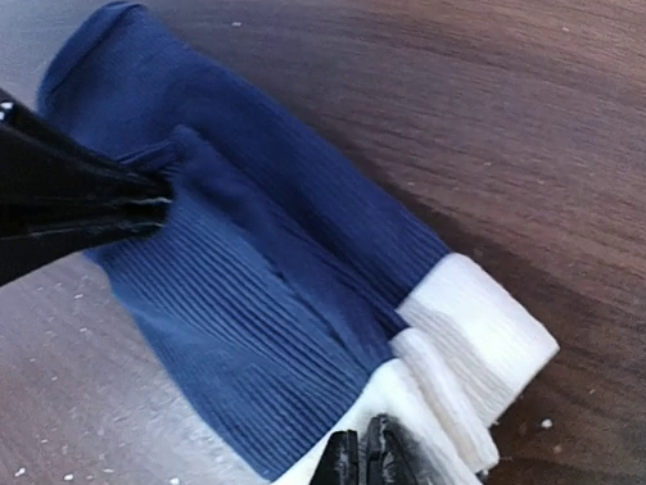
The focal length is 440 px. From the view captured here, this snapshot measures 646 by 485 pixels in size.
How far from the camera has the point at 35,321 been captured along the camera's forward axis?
185 mm

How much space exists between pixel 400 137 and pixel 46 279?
0.583 feet

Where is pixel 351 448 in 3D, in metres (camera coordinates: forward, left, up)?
(0.085, -0.005, -0.044)

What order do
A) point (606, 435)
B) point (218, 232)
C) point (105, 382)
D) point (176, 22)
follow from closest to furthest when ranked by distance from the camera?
point (606, 435), point (218, 232), point (105, 382), point (176, 22)

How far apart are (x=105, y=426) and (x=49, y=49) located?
237 mm

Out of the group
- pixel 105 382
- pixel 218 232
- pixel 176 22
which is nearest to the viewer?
pixel 218 232

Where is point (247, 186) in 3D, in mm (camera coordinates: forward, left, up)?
(132, 23, 17)

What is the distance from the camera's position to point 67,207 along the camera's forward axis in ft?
0.394

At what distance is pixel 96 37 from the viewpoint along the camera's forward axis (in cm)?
18.5

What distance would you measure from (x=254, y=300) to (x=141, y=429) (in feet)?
0.267

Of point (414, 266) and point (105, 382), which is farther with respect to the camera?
point (105, 382)

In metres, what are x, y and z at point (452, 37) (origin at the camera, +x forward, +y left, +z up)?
(0.127, -0.042, 0.067)

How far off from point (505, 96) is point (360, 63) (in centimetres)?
5.0

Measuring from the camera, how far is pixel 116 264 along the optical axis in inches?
5.62

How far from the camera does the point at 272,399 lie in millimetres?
113

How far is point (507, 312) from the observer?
0.098 metres

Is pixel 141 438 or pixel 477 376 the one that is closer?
pixel 477 376

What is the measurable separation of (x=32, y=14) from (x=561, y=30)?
1.207 ft

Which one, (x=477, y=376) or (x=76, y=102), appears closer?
(x=477, y=376)

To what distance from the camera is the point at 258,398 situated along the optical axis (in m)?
0.115

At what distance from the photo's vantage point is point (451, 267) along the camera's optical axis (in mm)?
106

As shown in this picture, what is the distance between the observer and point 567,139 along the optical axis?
10.8 centimetres

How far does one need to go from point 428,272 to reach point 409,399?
0.108 ft
